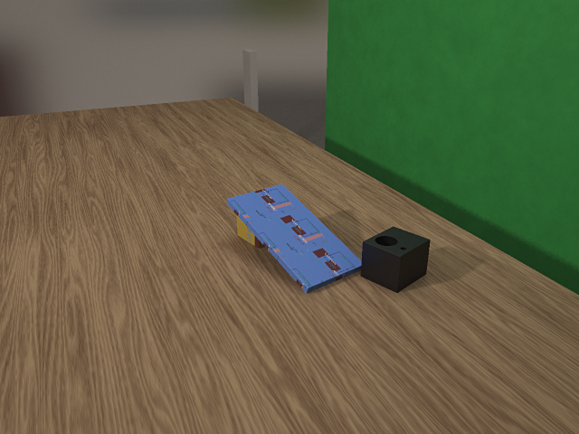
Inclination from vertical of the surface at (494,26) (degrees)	0°
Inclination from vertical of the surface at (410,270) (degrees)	0°
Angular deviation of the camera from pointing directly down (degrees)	66°
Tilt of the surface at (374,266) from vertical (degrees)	0°
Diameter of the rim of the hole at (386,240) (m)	0.03 m
